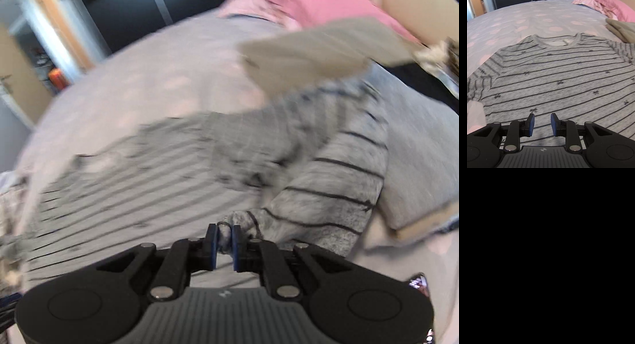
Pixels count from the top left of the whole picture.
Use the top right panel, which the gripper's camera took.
(1) How far off is the bed at (516, 20) from whoever took this picture?
Solution: About 65.0 cm.
(2) Between the striped shirt at (564, 85) and pixel (603, 68), which is nearer the lens?
Solution: The striped shirt at (564, 85).
(3) how far away is pixel (508, 2) from the camera in this shot
Solution: About 162.7 cm.
(4) Depth estimate for pixel (570, 12), please.
Solution: About 73.3 cm.
(5) Is pixel (514, 42) less than 20 cm out from the lens? Return a boolean.
Solution: False
(6) Which of pixel (605, 17) and pixel (495, 5) is the camera farther from?
Solution: Pixel (495, 5).
(7) Checking: how far is pixel (602, 16) from my camera right now?
Solution: About 73.6 cm.
